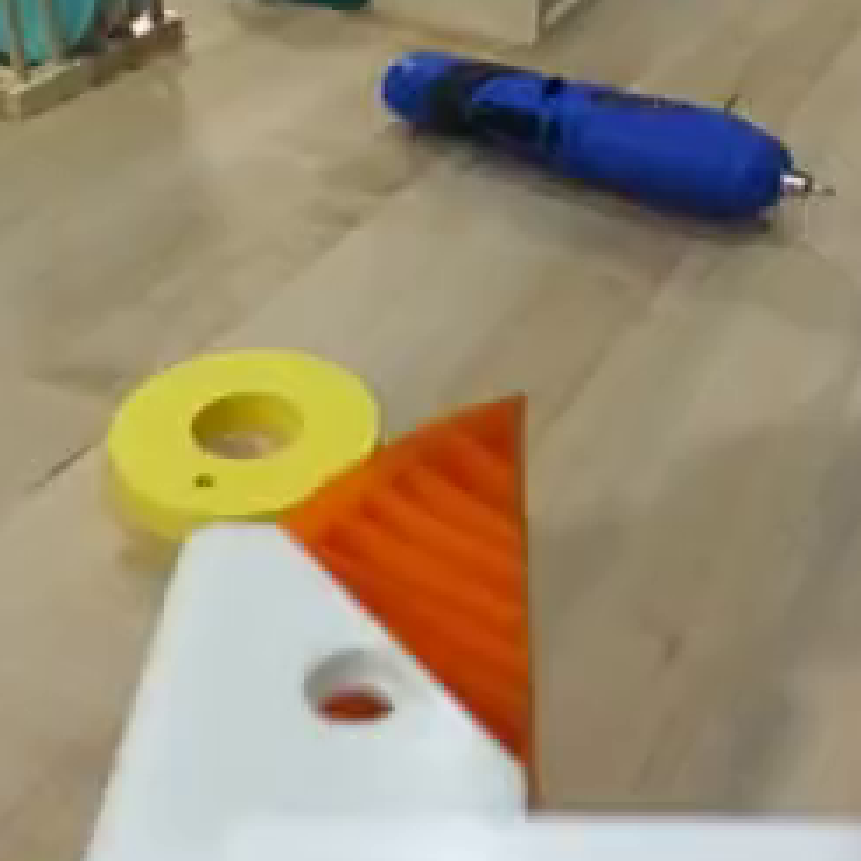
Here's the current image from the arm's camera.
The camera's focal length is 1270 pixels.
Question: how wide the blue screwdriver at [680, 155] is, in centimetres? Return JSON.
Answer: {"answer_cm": 4.3}

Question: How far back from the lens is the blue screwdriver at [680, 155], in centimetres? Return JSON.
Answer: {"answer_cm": 56.6}

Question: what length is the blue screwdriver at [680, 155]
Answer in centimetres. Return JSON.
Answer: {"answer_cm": 22.0}

